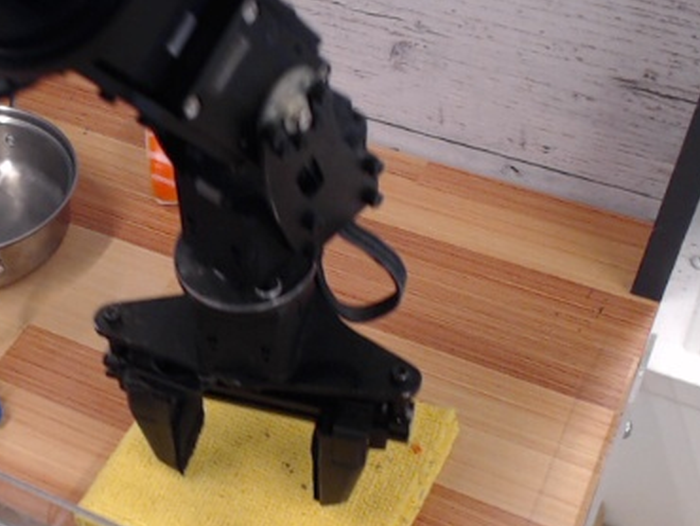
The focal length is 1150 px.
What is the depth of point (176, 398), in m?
0.37
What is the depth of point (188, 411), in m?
0.39
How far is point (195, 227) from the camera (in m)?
0.30
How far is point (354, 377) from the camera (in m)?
0.34
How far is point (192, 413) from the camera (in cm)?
40.0
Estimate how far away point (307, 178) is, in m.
0.29
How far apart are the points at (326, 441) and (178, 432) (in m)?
0.06
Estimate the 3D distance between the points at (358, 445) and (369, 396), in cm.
1.5
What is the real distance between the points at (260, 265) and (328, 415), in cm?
7.5
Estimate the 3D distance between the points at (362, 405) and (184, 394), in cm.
6.8
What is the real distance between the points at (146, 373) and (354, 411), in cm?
6.7
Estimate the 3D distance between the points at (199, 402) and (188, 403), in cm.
1.6
